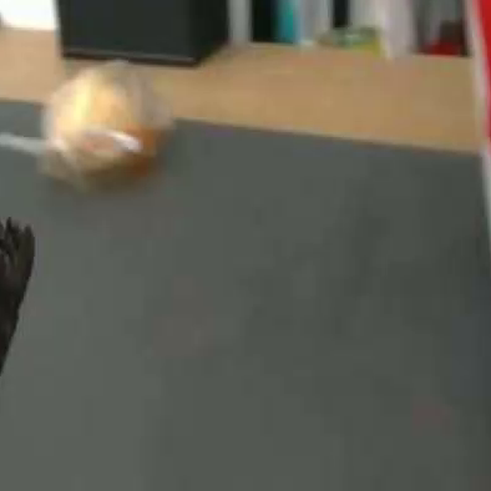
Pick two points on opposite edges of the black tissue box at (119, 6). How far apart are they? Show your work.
Actual span ≈ 22.8 cm
Endpoints: (56, 8), (229, 5)
Span in the image = √((229 − 56)² + (8 − 5)²) = 173 px
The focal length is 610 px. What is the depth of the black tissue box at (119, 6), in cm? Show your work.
Depth = focal length × actual span ÷ span in the image = 610 × 22.8 ÷ 173 = 80.4 cm
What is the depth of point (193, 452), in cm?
28.8
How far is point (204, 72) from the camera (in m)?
0.73
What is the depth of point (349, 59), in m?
0.75
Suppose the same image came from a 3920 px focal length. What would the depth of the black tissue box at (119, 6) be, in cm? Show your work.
Depth = focal length × actual span ÷ span in the image = 3920 × 22.8 ÷ 173 = 516.6 cm
